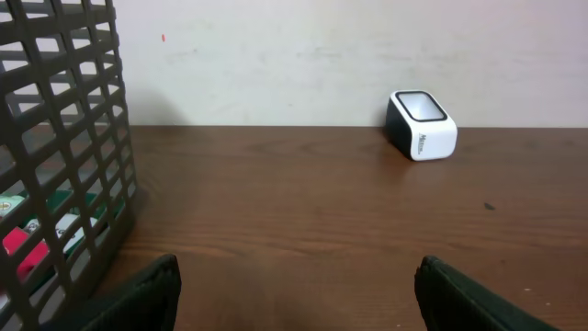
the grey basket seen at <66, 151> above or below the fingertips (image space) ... above
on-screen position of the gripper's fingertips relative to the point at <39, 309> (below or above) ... above
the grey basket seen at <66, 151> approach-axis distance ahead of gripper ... 12 centimeters
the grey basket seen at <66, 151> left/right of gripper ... left
